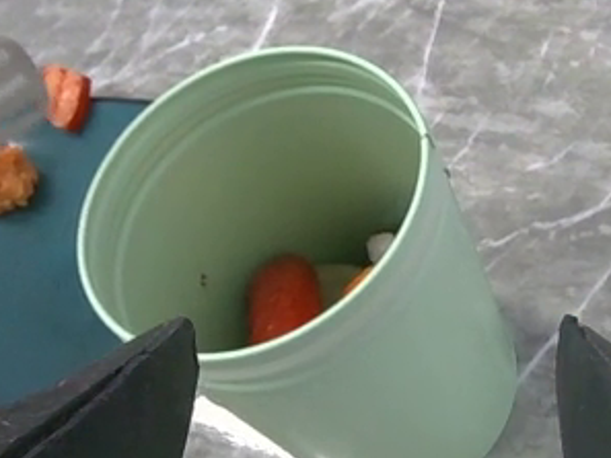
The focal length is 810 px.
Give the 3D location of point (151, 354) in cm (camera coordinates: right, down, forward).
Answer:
(-2.3, 1.9, 12.7)

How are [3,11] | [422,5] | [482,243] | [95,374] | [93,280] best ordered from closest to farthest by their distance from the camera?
1. [95,374]
2. [93,280]
3. [482,243]
4. [422,5]
5. [3,11]

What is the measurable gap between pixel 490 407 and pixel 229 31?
0.304m

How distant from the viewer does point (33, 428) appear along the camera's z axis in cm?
9.6

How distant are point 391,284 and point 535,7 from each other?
0.280m

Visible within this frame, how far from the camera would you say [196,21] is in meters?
0.527

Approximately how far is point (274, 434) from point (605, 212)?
0.190 m

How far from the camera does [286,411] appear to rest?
23.5 centimetres

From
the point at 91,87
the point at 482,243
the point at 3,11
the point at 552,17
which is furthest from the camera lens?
the point at 3,11

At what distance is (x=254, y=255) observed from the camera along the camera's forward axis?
1.062 ft

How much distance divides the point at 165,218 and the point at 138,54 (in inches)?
10.94

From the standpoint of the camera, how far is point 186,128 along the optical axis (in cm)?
27.4

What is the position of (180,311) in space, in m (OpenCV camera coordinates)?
(-0.043, 0.029, 0.290)

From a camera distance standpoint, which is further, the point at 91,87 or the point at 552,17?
the point at 91,87

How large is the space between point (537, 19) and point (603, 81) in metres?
0.057

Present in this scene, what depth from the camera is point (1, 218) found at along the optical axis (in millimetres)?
479

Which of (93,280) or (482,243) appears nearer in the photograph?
(93,280)

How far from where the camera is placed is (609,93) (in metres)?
0.385

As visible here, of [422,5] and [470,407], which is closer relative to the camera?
[470,407]

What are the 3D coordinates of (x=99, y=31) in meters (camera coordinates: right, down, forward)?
(-0.135, -0.131, 0.558)

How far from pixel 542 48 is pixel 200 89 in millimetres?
222

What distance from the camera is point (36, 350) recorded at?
418 millimetres

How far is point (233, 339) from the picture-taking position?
1.049 ft
